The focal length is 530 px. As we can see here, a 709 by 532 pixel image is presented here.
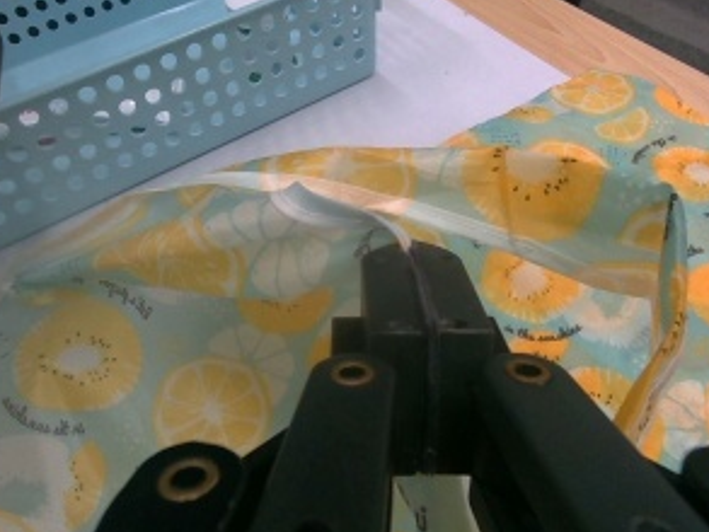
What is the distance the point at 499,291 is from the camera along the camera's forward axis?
25.7 centimetres

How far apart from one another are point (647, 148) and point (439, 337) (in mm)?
286

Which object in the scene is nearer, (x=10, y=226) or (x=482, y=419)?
(x=482, y=419)

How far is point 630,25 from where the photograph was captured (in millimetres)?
1421

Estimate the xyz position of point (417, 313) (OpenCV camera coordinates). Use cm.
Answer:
(1.0, 0.8, 8.7)

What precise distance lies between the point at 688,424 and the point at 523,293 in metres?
0.086

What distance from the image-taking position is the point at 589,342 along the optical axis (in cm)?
23.9

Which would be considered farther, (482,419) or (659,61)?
(659,61)

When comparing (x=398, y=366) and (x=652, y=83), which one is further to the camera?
(x=652, y=83)

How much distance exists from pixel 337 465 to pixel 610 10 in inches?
69.65

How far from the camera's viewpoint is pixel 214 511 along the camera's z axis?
0.053 m

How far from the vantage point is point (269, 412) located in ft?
0.725

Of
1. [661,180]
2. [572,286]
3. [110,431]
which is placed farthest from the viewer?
[661,180]

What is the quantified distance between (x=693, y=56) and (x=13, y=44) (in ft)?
4.898

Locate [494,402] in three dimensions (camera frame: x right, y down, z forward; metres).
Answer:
(0.018, 0.018, 0.068)

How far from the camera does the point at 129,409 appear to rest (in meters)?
0.217

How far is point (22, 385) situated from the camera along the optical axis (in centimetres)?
20.9

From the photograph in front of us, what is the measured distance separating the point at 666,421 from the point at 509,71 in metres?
0.247

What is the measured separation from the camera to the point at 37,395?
21.0 centimetres

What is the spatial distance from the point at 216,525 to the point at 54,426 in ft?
0.648

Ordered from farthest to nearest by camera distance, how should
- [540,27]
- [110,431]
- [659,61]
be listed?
1. [540,27]
2. [659,61]
3. [110,431]

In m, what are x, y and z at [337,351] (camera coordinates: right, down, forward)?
(-0.003, 0.014, 0.088)

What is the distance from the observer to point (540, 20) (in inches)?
16.56
